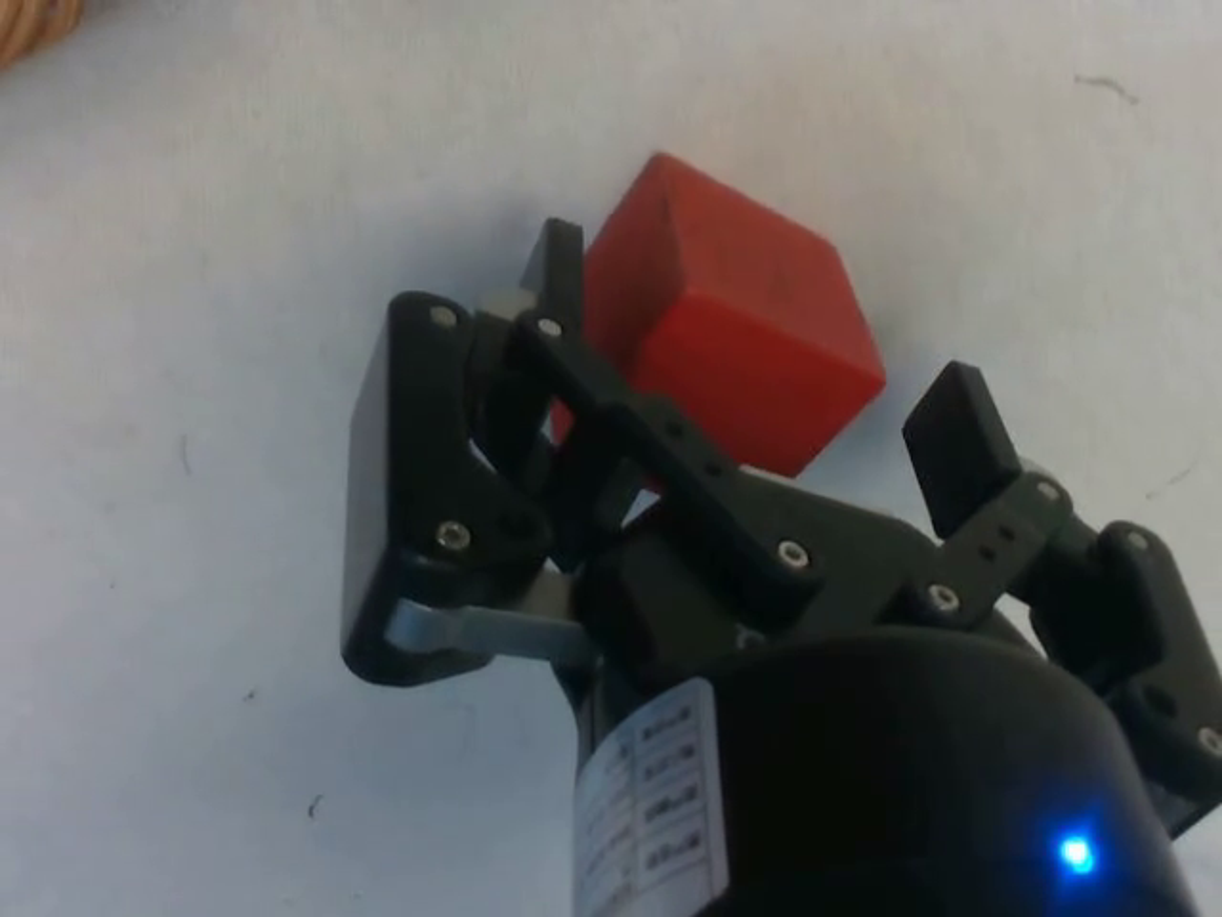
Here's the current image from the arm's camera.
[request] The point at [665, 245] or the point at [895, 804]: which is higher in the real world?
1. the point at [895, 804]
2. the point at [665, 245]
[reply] 1.
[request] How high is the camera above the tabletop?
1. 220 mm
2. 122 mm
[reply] 1.
